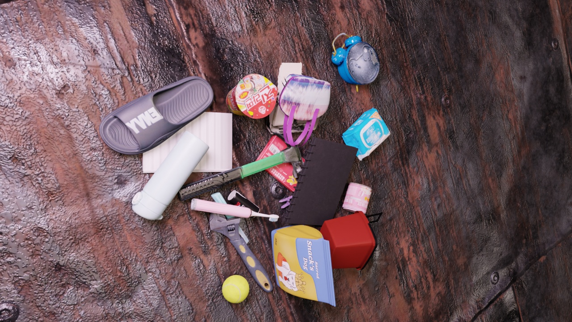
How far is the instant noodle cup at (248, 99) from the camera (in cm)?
96.8
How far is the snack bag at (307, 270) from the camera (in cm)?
100.6
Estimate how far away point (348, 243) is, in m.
1.046
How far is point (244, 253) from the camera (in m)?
1.008
